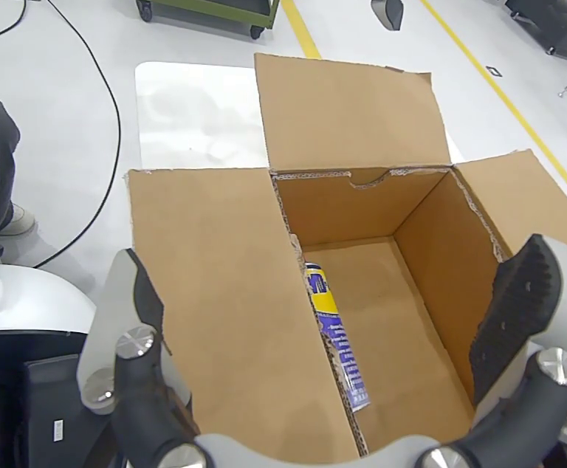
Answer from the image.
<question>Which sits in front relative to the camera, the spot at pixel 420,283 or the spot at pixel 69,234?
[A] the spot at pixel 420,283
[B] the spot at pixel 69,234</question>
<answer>A</answer>
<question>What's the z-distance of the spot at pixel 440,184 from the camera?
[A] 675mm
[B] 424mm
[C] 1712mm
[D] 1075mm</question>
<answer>B</answer>
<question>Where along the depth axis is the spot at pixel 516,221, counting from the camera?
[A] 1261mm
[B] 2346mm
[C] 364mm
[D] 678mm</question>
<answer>C</answer>
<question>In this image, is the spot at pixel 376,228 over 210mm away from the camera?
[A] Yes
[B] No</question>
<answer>A</answer>
